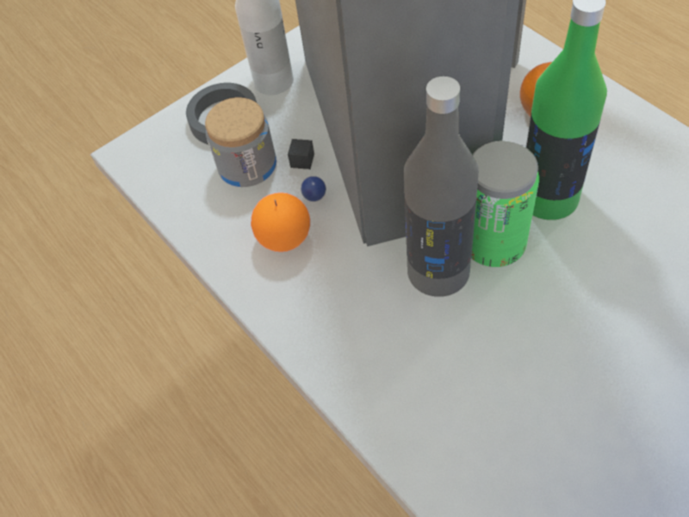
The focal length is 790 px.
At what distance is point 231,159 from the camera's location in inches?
39.68

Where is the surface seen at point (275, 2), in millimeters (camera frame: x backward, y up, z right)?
(-1043, 338, -91)

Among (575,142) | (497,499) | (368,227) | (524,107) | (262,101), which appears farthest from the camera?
(262,101)

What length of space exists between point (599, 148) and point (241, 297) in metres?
0.508

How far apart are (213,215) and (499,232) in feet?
1.238

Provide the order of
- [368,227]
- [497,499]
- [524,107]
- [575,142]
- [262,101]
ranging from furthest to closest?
[262,101]
[524,107]
[368,227]
[575,142]
[497,499]

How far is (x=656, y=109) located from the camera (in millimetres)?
1076

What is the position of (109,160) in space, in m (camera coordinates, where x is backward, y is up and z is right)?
(-1.108, 0.137, -0.329)

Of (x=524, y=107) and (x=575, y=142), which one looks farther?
(x=524, y=107)

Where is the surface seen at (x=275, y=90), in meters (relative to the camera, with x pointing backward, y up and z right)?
(-1.147, 0.243, -0.101)

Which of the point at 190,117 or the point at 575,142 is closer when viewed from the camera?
the point at 575,142

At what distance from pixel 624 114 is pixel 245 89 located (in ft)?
1.729

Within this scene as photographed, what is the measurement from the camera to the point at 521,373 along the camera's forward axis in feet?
2.876

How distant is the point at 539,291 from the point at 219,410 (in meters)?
0.816

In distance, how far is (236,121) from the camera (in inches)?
39.29

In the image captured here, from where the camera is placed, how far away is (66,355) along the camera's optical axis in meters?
1.642

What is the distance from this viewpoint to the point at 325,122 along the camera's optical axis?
1.107 meters

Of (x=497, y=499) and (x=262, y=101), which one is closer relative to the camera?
(x=497, y=499)

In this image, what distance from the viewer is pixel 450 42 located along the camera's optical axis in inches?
29.54

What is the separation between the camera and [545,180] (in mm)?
930

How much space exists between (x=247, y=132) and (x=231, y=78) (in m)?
0.228

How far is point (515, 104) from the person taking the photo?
110.2 cm

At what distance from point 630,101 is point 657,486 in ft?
1.766
